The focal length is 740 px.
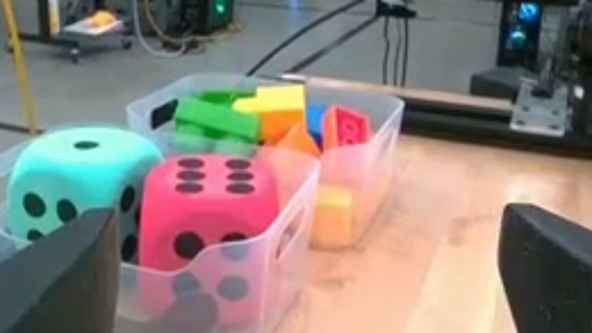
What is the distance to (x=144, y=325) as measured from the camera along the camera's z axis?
13.93 inches

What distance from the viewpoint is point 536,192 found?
2.121 feet

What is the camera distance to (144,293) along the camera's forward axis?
0.394 meters

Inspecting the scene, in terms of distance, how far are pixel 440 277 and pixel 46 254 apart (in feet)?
1.464

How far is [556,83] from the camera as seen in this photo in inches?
34.12

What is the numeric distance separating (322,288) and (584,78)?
38.8cm

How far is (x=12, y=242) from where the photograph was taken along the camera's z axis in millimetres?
426

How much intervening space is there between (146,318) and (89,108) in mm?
2983

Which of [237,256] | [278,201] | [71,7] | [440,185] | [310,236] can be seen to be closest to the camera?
[237,256]

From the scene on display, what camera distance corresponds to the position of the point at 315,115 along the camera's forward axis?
2.026 feet

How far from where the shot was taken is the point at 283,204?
0.469 m

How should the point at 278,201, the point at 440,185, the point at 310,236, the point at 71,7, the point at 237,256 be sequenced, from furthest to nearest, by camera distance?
the point at 71,7 > the point at 440,185 > the point at 310,236 > the point at 278,201 > the point at 237,256

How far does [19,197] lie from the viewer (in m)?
0.461

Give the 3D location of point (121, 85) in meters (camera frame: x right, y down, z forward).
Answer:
(-0.855, -0.395, 3.531)

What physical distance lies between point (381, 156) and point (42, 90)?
3188 millimetres

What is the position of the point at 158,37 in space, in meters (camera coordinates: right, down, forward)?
(-0.857, -0.795, 4.462)

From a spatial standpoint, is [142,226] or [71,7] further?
[71,7]

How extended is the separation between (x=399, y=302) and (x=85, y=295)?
0.407 metres

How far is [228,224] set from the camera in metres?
0.418

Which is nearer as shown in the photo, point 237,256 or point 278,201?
point 237,256

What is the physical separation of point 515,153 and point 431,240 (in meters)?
0.211

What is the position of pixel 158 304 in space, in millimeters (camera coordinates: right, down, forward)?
(-73, 72, 391)
